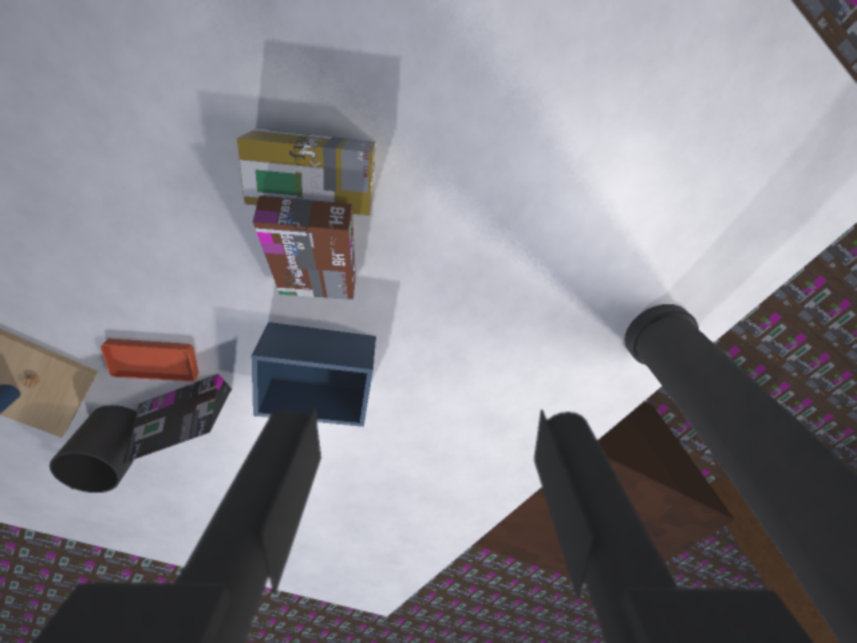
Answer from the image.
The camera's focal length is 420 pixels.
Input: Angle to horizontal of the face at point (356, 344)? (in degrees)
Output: 90 degrees
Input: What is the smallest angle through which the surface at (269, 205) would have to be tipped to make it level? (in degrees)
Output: 59 degrees
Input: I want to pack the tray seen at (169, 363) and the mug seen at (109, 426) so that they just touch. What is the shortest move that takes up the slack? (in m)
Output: 0.065 meters
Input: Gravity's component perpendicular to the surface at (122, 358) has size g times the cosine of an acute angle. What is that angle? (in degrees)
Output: 0 degrees
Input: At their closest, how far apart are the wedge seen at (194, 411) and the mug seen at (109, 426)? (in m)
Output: 0.011 meters
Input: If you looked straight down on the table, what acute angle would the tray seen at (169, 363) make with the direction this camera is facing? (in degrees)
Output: 78 degrees
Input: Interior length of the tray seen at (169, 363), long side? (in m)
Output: 0.101 meters
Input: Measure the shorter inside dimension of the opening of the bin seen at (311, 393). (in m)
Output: 0.083 meters
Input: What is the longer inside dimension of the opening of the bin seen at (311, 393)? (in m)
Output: 0.125 meters
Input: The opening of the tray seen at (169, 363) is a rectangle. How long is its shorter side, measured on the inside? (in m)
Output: 0.049 meters
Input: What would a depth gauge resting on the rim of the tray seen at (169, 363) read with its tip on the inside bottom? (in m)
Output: 0.011 meters
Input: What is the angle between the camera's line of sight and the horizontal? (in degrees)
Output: 58 degrees
